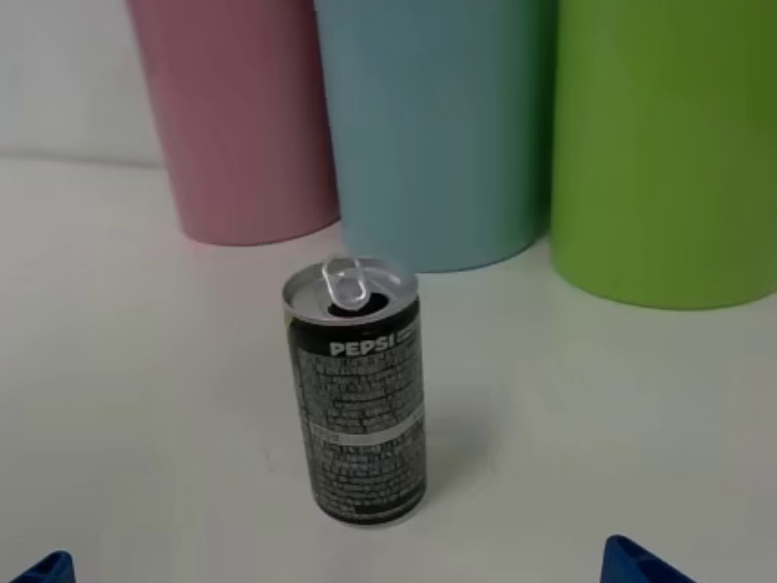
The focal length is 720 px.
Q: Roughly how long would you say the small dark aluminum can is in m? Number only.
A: 0.113
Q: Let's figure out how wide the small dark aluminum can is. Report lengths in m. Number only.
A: 0.050
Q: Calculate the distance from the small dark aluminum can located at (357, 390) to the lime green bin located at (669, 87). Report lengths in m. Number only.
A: 0.248
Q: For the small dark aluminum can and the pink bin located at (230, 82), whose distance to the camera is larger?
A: pink bin
